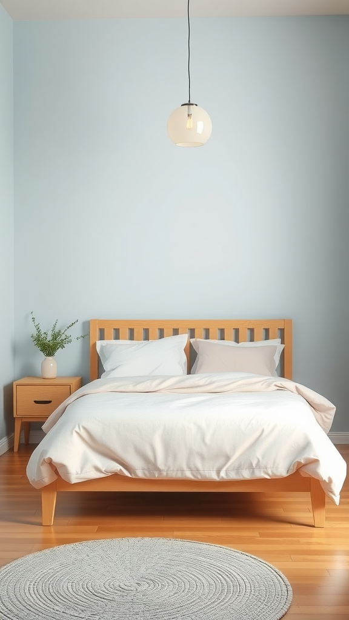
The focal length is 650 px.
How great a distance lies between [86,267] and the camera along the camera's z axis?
487cm

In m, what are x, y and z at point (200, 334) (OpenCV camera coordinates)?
(0.19, 0.18, 4.77)

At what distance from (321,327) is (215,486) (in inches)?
84.8

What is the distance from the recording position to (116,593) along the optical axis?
2270mm

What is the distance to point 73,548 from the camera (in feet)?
8.80

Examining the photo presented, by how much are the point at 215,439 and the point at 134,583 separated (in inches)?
31.3

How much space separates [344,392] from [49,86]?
3166mm

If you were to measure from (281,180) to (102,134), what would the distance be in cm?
138

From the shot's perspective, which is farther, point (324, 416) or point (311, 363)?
point (311, 363)

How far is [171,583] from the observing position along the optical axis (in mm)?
2348

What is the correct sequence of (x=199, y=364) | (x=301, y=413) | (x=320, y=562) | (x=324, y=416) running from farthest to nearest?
1. (x=199, y=364)
2. (x=324, y=416)
3. (x=301, y=413)
4. (x=320, y=562)

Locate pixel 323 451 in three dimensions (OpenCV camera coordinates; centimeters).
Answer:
(67, 64, 290)

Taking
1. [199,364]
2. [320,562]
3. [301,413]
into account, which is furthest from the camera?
[199,364]

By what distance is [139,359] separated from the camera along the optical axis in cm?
444

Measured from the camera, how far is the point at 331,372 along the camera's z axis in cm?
481

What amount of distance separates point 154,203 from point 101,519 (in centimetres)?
253

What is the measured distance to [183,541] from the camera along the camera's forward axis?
2760 mm

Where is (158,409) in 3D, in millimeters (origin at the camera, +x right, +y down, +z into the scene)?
(-76, 472, 3070)

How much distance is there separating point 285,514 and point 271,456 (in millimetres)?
437

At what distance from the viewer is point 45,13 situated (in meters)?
4.73

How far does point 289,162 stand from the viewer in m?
4.81

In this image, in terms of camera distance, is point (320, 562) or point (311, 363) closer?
point (320, 562)
